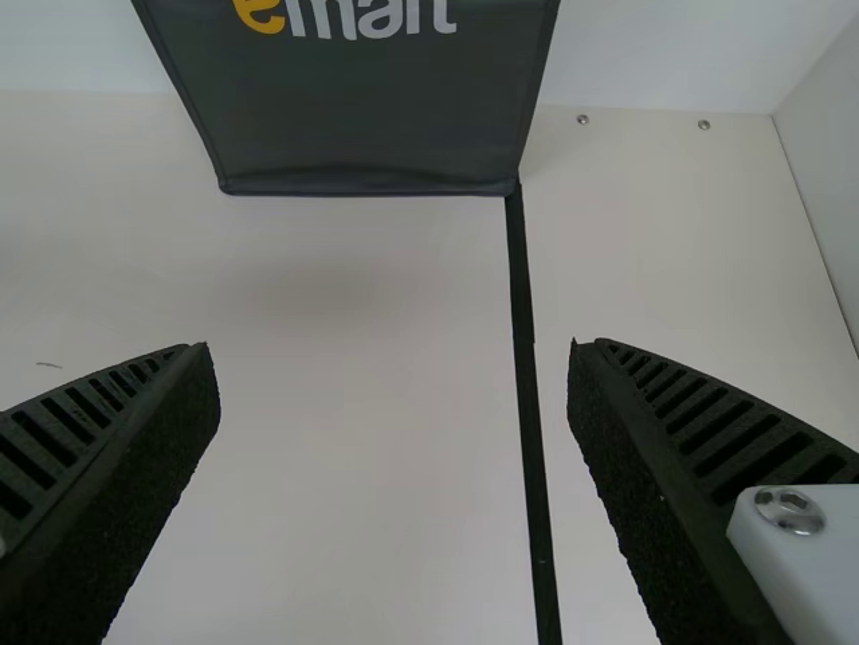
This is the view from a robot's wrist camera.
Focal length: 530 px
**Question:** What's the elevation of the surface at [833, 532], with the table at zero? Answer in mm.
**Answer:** 371 millimeters

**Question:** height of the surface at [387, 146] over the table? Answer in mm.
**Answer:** 72 millimeters

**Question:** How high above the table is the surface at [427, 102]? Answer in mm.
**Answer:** 122 millimeters

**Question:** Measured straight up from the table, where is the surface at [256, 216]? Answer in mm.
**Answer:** 0 millimeters

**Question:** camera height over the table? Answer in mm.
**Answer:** 432 millimeters

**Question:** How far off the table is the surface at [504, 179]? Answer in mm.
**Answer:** 17 millimeters

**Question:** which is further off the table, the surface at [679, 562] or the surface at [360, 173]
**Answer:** the surface at [679, 562]

